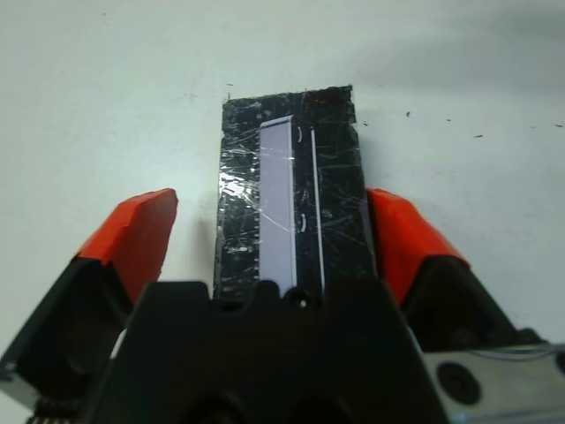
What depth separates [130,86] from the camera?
153 mm

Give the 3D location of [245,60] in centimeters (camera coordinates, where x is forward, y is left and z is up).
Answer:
(14.5, 1.1, 8.8)

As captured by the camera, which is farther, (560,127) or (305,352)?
(560,127)

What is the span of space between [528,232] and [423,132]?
0.057m

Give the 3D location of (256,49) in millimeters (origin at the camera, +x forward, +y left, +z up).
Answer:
(146, 5, 95)

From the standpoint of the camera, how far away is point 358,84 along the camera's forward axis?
5.18 inches

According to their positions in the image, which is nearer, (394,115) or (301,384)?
(301,384)

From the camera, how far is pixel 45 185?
14.0 centimetres

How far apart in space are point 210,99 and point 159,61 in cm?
4.6

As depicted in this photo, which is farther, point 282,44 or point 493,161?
point 282,44

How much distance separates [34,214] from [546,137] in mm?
243

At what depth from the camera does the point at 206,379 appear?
0.044 meters

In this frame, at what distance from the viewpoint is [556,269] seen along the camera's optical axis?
0.310ft

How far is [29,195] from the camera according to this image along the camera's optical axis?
0.140 metres

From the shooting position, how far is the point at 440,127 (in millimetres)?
118

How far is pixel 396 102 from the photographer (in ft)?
0.411

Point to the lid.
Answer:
[291,199]

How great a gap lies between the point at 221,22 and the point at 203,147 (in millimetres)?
84
